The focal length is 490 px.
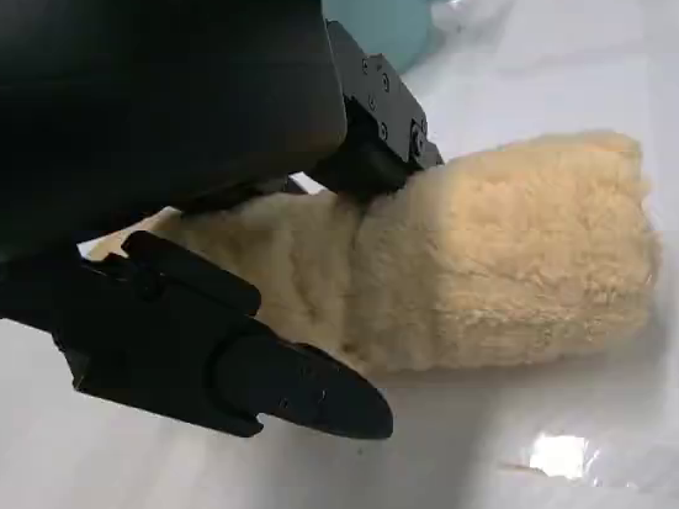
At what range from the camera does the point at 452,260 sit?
4.64 inches

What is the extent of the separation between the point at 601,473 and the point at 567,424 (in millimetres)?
15

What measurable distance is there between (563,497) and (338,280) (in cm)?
8.1

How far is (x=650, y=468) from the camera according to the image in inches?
4.58

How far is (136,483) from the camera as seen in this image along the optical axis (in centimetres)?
18.5

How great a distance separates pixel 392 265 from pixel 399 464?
65mm

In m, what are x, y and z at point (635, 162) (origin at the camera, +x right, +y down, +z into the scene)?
(0.070, -0.022, 0.113)

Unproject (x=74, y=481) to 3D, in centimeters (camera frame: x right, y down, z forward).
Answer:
(-11.0, 9.5, 20.0)

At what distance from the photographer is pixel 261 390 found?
0.305 feet

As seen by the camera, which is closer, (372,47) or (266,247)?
(266,247)

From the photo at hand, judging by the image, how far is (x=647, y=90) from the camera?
0.644 ft

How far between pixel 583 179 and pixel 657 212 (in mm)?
69

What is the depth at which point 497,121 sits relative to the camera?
224 mm

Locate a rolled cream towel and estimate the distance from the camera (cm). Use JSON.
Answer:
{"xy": [471, 263], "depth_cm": 11.7}

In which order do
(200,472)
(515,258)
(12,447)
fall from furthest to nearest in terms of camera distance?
(12,447) → (200,472) → (515,258)

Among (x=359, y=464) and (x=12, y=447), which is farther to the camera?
(x=12, y=447)

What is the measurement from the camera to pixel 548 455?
0.13 meters

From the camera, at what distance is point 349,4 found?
246mm
